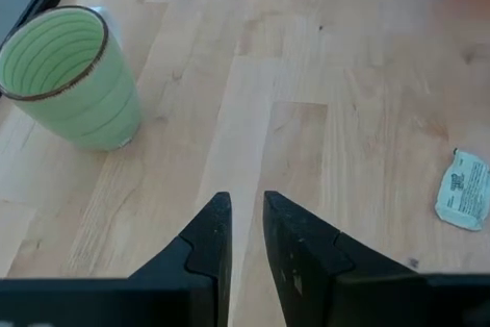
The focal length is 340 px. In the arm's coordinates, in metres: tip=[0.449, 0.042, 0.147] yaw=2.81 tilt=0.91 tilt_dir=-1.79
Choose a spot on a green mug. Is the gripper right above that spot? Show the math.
Green mug: at (98, 107)
Going straight down, the gripper lands at: (260, 281)
Gap right in the image ~ -0.105 m
Gap up in the image ~ 0.109 m
Image right, in the arm's axes = (cos(yaw), sin(yaw)) = (cos(2.81), sin(2.81)) = (-0.946, 0.326)
Image up, in the arm's axes = (-sin(yaw), cos(yaw)) = (-0.326, -0.946)
Move = gap right * image right + gap up * image up = -0.105 * (-0.946, 0.326) + 0.109 * (-0.326, -0.946) = (0.064, -0.137) m
Goal = tip + move = (0.449, 0.042) + (0.064, -0.137) = (0.513, -0.095) m
Length of the move = sqrt(0.064**2 + (-0.137)**2) = 0.151 m
Lined up (within 0.02 m)? 0.151 >= 0.02, so no
